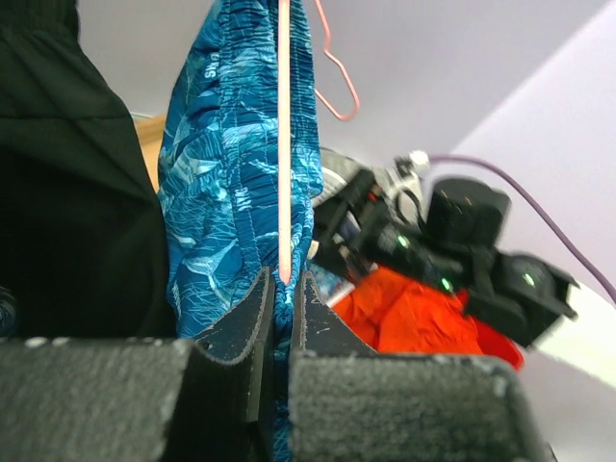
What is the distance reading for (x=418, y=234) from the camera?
39.6 centimetres

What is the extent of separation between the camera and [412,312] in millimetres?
705

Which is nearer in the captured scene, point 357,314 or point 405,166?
point 405,166

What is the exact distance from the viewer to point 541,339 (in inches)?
13.38

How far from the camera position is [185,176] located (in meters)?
0.201

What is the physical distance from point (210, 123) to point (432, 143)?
3.012 ft

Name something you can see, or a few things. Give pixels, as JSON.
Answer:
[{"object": "pink hanger", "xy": [284, 144]}]

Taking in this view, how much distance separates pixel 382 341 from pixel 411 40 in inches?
23.14

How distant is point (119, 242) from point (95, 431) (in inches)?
9.53

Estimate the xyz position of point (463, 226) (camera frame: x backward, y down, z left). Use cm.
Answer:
(-34.4, -0.6, -14.4)

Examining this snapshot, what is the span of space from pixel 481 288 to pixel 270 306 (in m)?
0.303

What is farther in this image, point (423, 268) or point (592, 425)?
point (592, 425)

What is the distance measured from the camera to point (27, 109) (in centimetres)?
19.7

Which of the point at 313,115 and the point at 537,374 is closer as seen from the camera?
the point at 313,115

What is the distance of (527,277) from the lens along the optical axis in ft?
1.133

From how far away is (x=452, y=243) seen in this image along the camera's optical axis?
1.172ft

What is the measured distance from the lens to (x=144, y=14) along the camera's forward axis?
1.998 feet

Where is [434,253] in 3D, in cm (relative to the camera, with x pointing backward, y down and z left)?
(-38.1, 2.0, -13.0)
